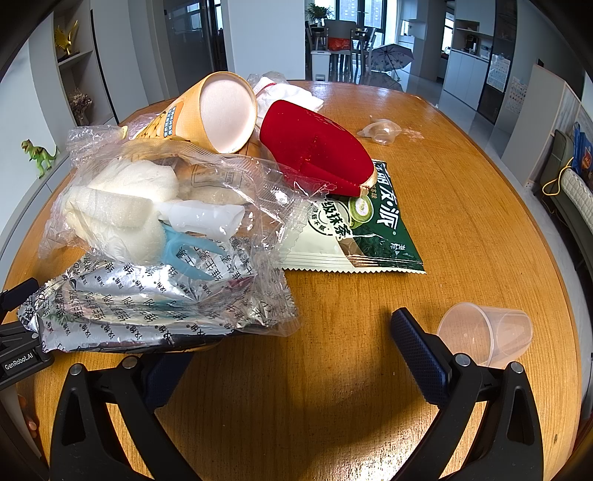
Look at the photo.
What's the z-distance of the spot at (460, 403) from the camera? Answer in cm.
~4.2 cm
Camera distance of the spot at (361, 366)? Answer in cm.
~10.4 cm
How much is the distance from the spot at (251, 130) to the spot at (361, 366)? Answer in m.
~0.151 m
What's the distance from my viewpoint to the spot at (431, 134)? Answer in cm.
~25.6 cm
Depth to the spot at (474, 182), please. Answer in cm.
~19.8 cm
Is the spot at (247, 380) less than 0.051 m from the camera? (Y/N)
N
